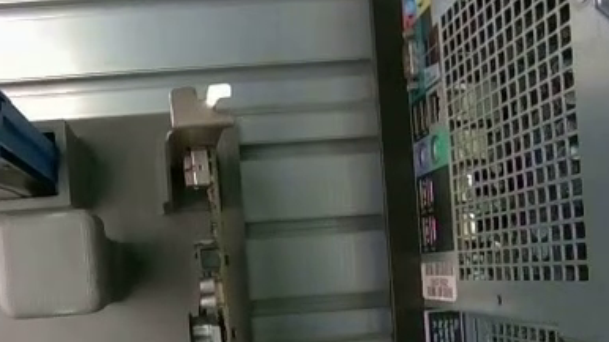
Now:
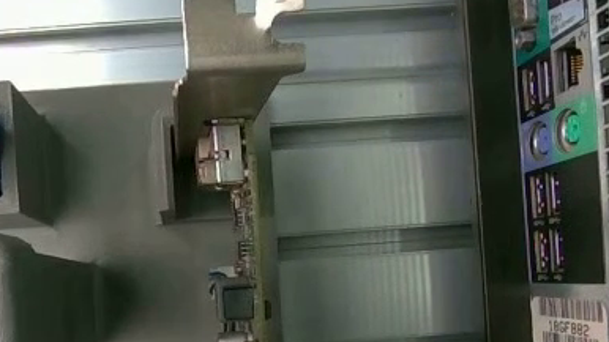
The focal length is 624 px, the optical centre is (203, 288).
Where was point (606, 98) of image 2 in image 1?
[452, 130]
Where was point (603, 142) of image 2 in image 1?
[451, 158]
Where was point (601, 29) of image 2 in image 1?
[448, 85]
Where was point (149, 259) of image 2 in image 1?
[155, 238]
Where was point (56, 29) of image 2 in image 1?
[89, 76]
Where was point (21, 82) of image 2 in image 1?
[65, 114]
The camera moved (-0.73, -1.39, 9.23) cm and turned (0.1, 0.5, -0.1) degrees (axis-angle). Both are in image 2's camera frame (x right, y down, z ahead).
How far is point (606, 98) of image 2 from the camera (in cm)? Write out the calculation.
Match in image 1: (452, 130)
Lens distortion: too large to triangulate
Depth by eye ≈ 16.5 cm
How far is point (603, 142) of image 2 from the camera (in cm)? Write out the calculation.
Match in image 1: (451, 158)
Lens distortion: small
With the camera's turn undone = (451, 158) rotated by (-0.1, -0.5, 0.1) degrees = (445, 160)
Disparity in x = 445 - 603 = -158 px
Pixels from centre = 445 - 203 = 242 px
Depth = (focal length * move right - pixels from centre * move ahead) / disparity = (624 * (-0.73) - 242 * 9.23) / (-158) = (-455.52 - 2233.66) / (-158) = -2689.18 / (-158) = 17.0 cm
